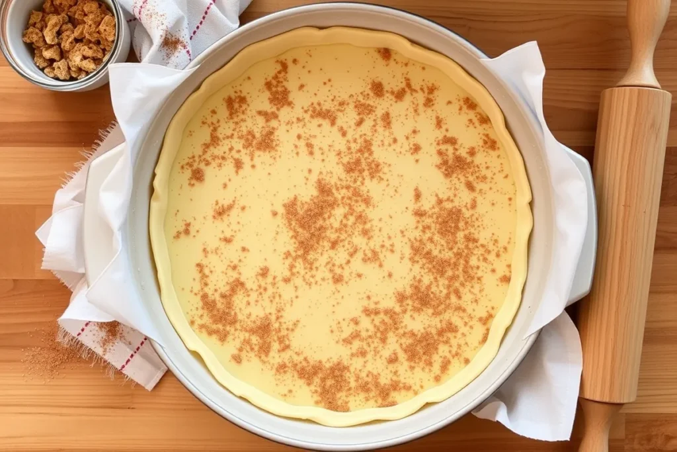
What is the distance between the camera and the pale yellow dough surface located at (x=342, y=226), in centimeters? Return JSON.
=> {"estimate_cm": 52.6}
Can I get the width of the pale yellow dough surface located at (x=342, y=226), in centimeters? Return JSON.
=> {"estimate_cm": 25.5}
